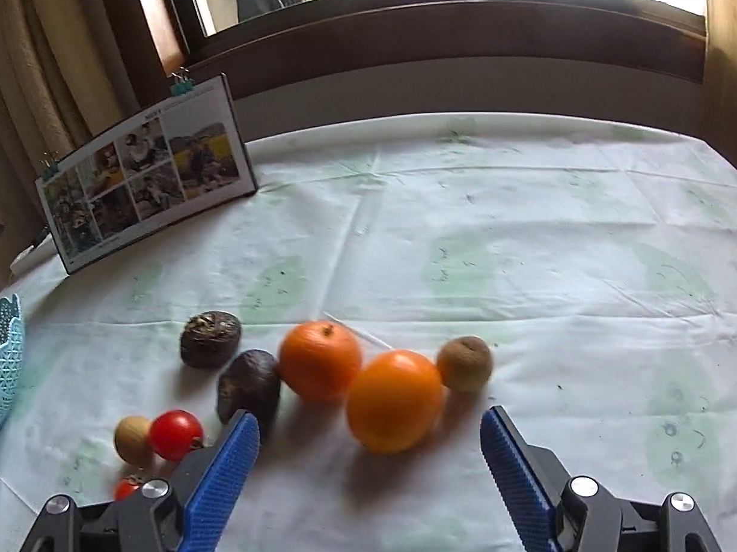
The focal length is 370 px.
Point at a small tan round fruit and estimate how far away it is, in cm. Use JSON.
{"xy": [464, 363], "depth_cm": 15.3}
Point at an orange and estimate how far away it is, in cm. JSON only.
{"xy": [394, 403], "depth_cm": 13.8}
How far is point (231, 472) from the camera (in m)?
0.090
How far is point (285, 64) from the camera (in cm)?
59.6
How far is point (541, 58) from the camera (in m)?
0.495
